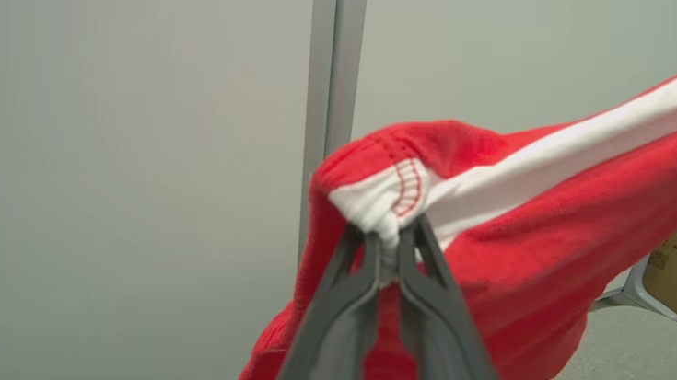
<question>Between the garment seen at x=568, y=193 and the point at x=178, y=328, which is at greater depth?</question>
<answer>the point at x=178, y=328</answer>
